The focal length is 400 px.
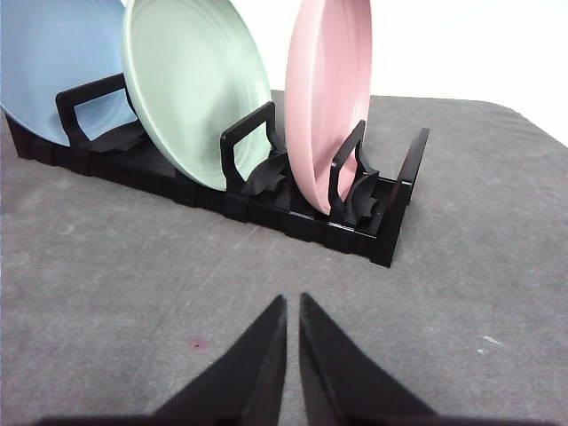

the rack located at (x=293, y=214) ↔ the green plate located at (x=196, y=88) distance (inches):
6.2
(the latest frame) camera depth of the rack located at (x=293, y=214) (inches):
13.2
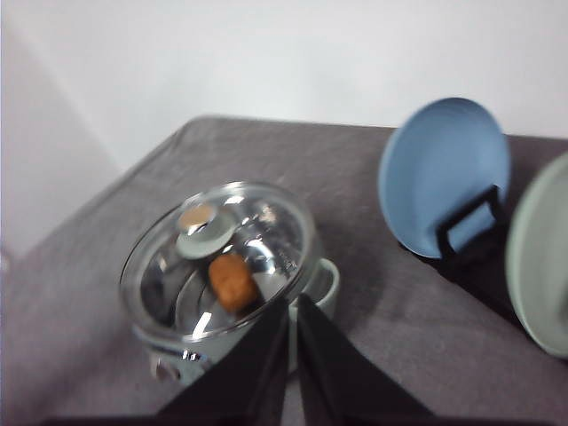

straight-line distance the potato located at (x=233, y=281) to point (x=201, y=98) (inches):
28.2
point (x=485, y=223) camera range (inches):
20.9
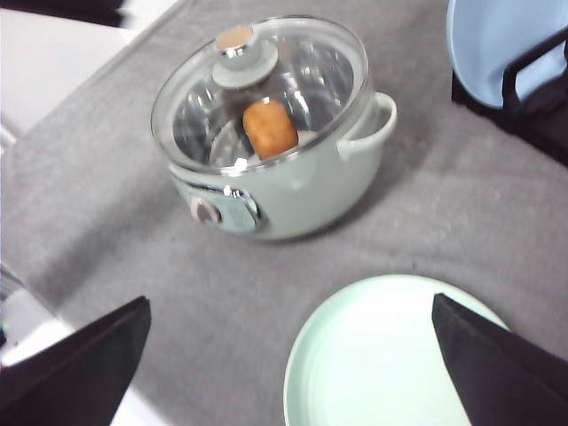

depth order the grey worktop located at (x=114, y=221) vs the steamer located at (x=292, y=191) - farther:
grey worktop
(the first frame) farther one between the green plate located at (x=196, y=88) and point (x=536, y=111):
point (x=536, y=111)
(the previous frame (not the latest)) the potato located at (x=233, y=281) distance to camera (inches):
19.3
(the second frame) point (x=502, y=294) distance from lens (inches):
18.4
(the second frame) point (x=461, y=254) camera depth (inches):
20.1
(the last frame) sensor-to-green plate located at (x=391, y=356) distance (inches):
14.2
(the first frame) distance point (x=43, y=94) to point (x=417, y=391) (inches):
16.8
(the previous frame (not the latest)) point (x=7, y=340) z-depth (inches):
26.0
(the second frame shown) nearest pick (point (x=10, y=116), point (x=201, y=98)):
point (x=201, y=98)
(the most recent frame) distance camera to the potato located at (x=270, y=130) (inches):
17.6
